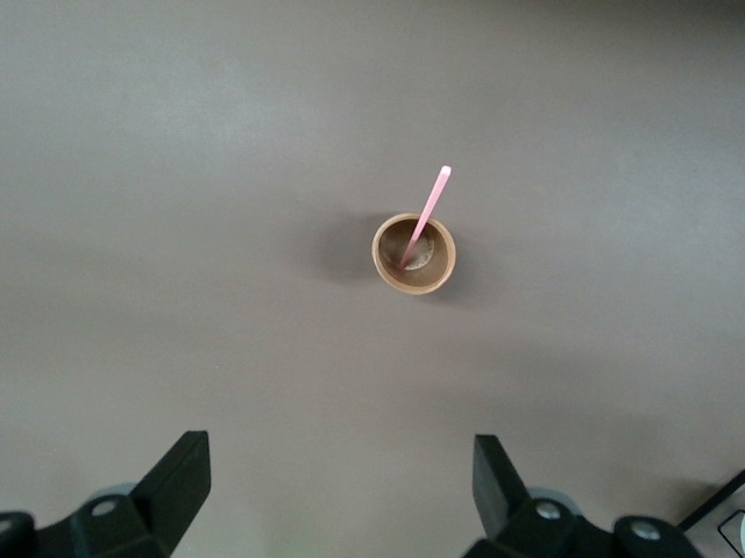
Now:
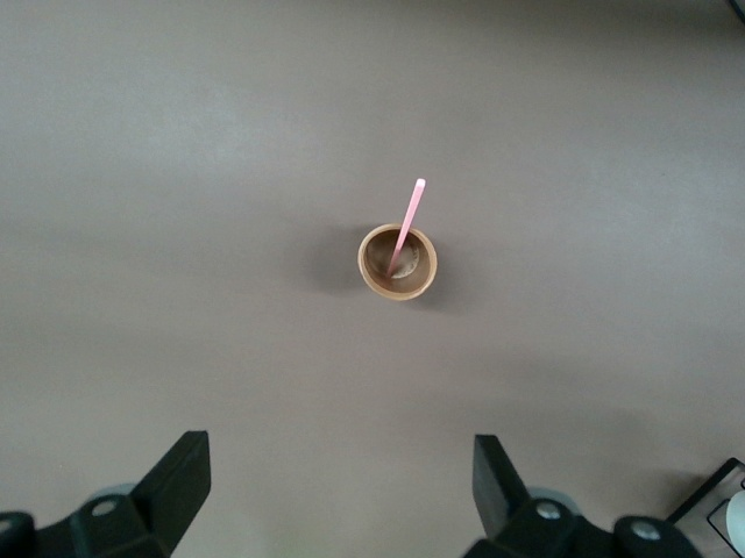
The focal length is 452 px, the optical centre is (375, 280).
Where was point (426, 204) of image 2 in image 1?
[445, 193]
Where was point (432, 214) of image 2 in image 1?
[450, 204]
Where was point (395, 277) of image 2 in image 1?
[407, 268]
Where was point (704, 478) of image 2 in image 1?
[717, 487]
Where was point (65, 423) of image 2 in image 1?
[61, 407]
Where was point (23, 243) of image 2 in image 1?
[19, 219]
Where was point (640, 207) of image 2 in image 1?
[669, 205]
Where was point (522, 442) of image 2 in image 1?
[531, 443]
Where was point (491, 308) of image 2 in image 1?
[507, 305]
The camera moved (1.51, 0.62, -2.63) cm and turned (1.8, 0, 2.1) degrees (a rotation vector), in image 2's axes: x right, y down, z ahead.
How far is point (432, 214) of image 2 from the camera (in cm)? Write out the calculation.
Match in image 1: (450, 204)
Lens distortion: small
With the camera's turn undone = (450, 204) rotated by (-1.8, 0, -2.1) degrees = (447, 216)
Parallax in x = 447 - 432 = 15 px
Pixels from centre = 447 - 375 = 72 px
Depth = (focal length * move right - pixels from centre * move ahead) / parallax = (452 * 1.51 - 72 * (-2.63)) / 15 = (682.52 - (-189.36)) / 15 = 871.88 / 15 = 58.1 cm
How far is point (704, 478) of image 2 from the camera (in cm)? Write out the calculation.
Match in image 1: (717, 487)
Lens distortion: small
With the camera's turn undone = (717, 487) rotated by (-1.8, 0, -2.1) degrees = (730, 491)
Parallax in x = 730 - 704 = 26 px
Pixels from centre = 730 - 375 = 355 px
Depth = (focal length * move right - pixels from centre * move ahead) / parallax = (452 * 1.51 - 355 * (-2.63)) / 26 = (682.52 - (-933.65)) / 26 = 1616.17 / 26 = 62.2 cm
